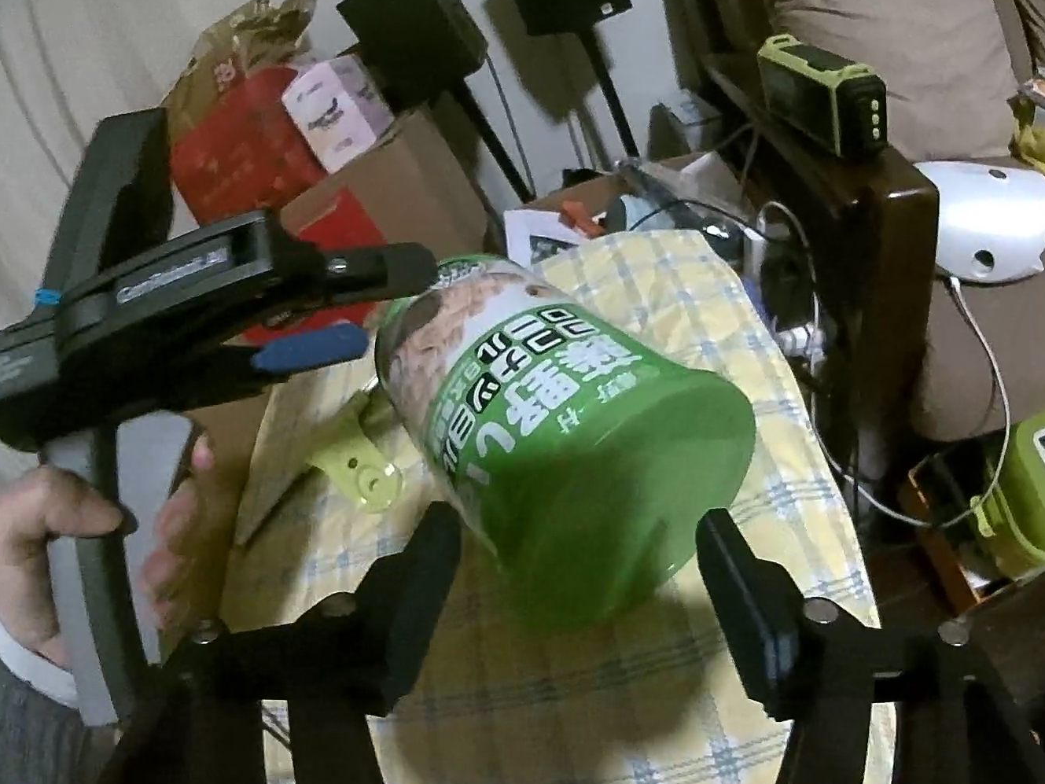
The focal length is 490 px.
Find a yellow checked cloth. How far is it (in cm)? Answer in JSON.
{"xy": [612, 752], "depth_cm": 14.5}
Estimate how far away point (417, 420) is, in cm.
17.6
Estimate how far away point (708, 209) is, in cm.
54.3
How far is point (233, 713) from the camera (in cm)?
4.9
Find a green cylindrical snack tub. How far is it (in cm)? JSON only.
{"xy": [582, 451], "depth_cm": 11.9}
